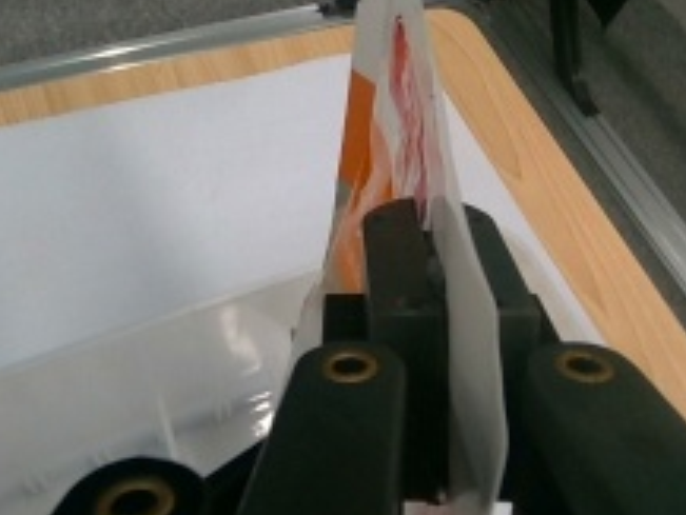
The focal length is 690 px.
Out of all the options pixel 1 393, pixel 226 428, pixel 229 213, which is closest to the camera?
pixel 1 393

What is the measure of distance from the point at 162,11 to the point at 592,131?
82.9cm

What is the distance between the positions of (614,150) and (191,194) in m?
1.102

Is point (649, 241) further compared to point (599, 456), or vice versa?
point (649, 241)

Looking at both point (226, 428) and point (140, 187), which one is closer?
point (226, 428)

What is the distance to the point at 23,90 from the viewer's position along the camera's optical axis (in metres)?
0.381

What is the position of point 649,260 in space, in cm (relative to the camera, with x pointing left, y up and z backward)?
(-53.1, -0.5, -117.3)

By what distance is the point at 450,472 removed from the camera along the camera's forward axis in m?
0.084

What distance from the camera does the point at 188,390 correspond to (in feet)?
0.880

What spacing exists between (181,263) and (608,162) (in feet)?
3.605

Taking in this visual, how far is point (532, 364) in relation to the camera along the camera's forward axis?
2.94 inches

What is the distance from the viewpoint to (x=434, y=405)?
0.276 ft

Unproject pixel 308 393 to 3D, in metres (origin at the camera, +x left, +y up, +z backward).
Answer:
(0.003, -0.014, -0.071)

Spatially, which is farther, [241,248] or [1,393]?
[241,248]

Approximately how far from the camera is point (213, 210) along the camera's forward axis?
0.351m

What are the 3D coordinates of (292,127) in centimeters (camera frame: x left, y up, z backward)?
(2.8, 7.3, -38.4)

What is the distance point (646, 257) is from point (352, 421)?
1225 mm

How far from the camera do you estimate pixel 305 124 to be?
38.8 cm

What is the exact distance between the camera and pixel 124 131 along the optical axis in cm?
36.8

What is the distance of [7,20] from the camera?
3.805 ft

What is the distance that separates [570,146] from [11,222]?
3.642 feet

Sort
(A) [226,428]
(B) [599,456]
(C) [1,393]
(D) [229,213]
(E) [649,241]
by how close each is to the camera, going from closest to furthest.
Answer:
(B) [599,456]
(C) [1,393]
(A) [226,428]
(D) [229,213]
(E) [649,241]

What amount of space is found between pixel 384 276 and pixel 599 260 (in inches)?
13.11
